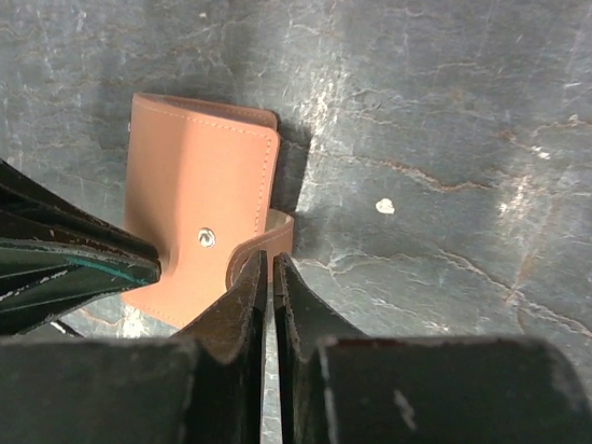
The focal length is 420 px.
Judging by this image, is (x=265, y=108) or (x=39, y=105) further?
(x=39, y=105)

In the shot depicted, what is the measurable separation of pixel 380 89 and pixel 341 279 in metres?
0.08

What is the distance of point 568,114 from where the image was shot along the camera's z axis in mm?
139

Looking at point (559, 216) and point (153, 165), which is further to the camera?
point (153, 165)

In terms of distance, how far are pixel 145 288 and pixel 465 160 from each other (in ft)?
0.51

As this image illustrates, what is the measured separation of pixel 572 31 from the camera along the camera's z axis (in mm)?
134

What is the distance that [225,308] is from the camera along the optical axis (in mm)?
95

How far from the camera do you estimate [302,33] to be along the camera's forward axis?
16.5 centimetres

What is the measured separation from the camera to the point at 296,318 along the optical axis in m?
0.09

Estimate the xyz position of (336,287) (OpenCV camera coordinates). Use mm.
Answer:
(17, 28, 184)

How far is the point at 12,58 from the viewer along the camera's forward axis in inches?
8.92

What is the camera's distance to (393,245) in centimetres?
17.1

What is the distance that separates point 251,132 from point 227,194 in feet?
0.09

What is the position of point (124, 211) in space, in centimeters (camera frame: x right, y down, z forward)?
(-8.5, -0.5, 20.3)

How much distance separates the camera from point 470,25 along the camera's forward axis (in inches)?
5.64

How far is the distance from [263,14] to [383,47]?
2.04 inches

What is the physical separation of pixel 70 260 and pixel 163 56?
0.10 m

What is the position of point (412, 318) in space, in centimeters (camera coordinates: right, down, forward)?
(4.7, 3.9, 17.5)

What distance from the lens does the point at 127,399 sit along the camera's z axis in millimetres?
31

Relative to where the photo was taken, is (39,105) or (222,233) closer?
(222,233)

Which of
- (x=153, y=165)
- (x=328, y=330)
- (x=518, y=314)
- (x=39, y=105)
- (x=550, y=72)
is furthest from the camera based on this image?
(x=39, y=105)

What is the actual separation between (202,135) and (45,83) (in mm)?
118

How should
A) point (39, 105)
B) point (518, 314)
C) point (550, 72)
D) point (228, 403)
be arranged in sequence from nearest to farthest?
1. point (228, 403)
2. point (550, 72)
3. point (518, 314)
4. point (39, 105)
